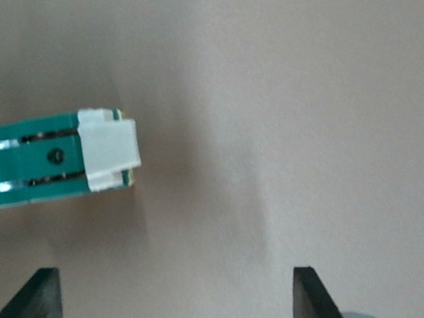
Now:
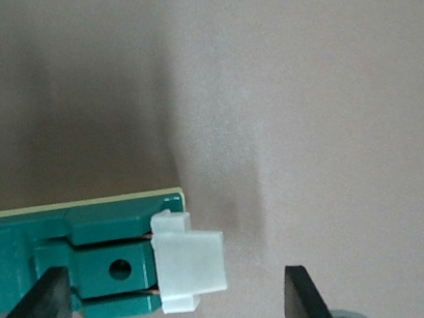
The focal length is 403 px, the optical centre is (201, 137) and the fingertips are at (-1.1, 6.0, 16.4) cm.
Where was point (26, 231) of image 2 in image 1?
out of view
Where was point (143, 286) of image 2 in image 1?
[74, 169]
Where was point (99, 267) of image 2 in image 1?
[40, 156]
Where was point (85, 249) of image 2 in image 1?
[30, 142]
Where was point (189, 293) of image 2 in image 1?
[108, 170]
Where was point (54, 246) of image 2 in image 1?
[8, 146]
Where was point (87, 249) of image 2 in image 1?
[31, 142]
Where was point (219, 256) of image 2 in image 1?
[130, 138]
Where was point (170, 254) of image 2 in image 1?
[93, 139]
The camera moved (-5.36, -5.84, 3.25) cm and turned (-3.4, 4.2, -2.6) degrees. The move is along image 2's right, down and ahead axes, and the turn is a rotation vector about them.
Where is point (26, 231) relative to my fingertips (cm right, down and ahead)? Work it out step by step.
Match in image 1: out of view, so can't triangulate
Estimated depth ≈ 17.0 cm
Right of the camera = (x − centre x) × depth / focal length = (26 − 201) × 17.0 / 403 = -7.4 cm
Down from the camera = (y − centre y) × depth / focal length = (231 − 137) × 17.0 / 403 = 4.0 cm
From the fingertips = (right, down, depth) − fingertips = (-7.4, 4.0, 17.0) − (-1.1, 6.0, 16.4) = (-6.3, -2.0, 0.6) cm
Between the fingers? no
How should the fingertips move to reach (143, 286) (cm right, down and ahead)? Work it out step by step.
Match in image 1: (74, 169)
Lens distortion: small
With the camera's turn undone = (74, 169) rotated by (3.4, -4.2, 2.6) degrees = (40, 139)
Parallax in y = 139 − 286 = -147 px
Pixels from centre = 139 − 137 = 2 px
Depth = (focal length × move down − pixels from centre × move ahead) / parallax = (403 × (-5.84) − 2 × 3.25) / (-147) = (-2353.52 − 6.5) / (-147) = -2360.02 / (-147) = 16.1 cm
Right of the camera = (x − centre x) × depth / focal length = (143 − 201) × 16.1 / 403 = -2.3 cm
Down from the camera = (y − centre y) × depth / focal length = (286 − 137) × 16.1 / 403 = 6.0 cm
From the fingertips = (right, down, depth) − fingertips = (-2.3, 6.0, 16.1) − (-1.1, 6.0, 16.4) = (-1.2, 0.0, -0.3) cm
Between the fingers? yes
